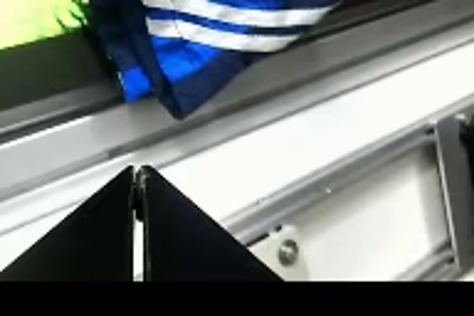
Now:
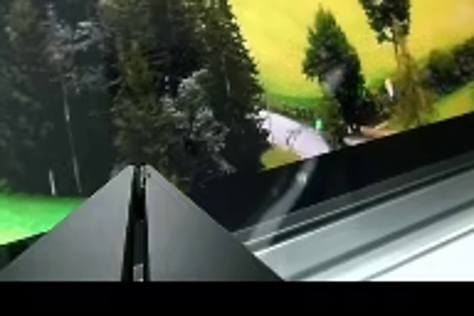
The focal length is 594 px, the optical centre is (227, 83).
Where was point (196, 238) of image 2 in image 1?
on the gripper
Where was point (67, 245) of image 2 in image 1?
on the gripper
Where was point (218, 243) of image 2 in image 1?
on the gripper
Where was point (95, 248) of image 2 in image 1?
on the gripper
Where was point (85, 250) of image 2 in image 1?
on the gripper
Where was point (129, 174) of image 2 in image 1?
on the gripper
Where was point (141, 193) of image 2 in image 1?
on the gripper
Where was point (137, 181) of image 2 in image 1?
on the gripper
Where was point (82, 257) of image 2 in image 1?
on the gripper
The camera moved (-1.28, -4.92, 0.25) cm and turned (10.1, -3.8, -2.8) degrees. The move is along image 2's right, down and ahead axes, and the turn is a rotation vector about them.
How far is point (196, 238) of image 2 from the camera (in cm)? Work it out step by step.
Match in image 1: it moves with the camera, so can't triangulate
Depth by eye ≈ 11.5 cm
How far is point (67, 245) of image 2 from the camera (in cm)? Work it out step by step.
Match in image 1: it moves with the camera, so can't triangulate
Depth by eye ≈ 11.1 cm
